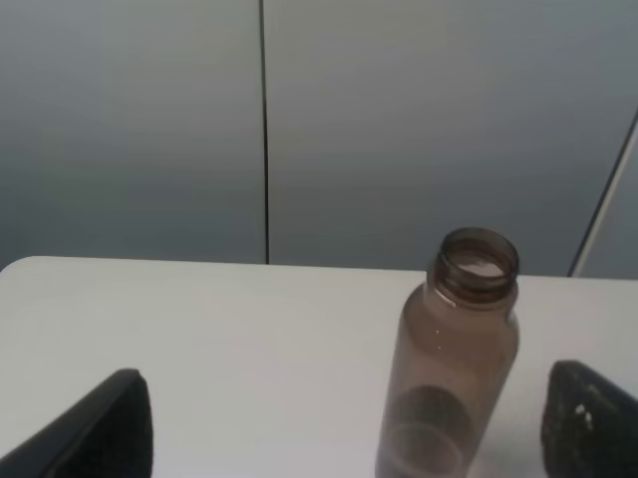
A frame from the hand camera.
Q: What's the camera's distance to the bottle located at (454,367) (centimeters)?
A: roughly 30.5 cm
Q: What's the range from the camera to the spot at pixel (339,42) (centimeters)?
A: roughly 60.7 cm
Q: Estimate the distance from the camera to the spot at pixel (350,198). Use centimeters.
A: roughly 72.5 cm
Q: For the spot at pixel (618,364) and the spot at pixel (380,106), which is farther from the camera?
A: the spot at pixel (380,106)
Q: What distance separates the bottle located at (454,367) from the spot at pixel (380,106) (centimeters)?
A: roughly 40.0 cm
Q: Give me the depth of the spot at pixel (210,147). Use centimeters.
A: roughly 68.4 cm
